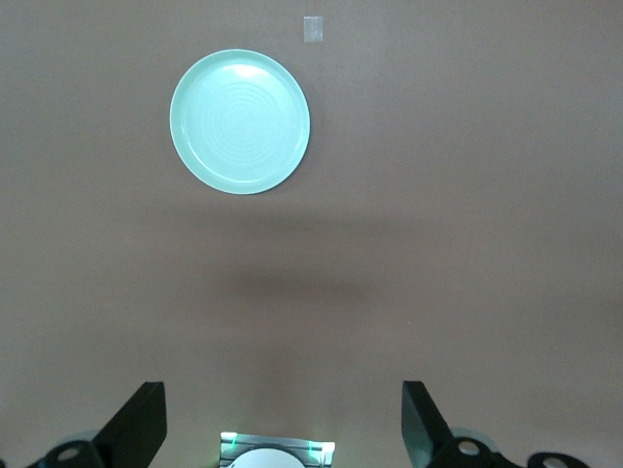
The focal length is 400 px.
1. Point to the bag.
not in view
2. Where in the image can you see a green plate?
(x=241, y=122)
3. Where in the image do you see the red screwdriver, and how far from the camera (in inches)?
no red screwdriver in this image
